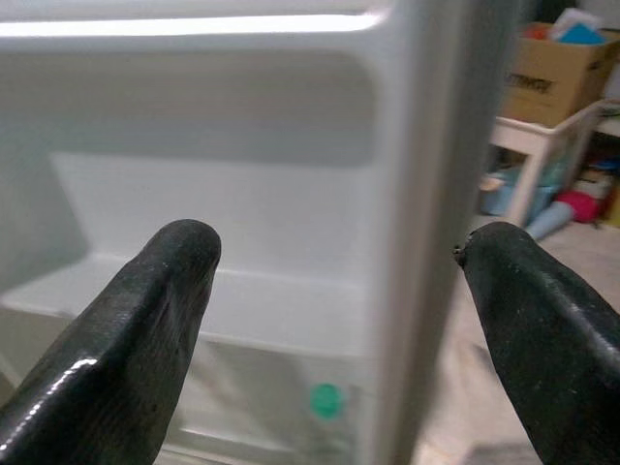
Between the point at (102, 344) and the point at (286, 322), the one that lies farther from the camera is the point at (286, 322).
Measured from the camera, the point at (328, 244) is twenty-seven centimetres away.
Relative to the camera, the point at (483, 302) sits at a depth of nine centimetres.
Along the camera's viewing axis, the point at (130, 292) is seven centimetres out.
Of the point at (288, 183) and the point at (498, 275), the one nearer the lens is the point at (498, 275).
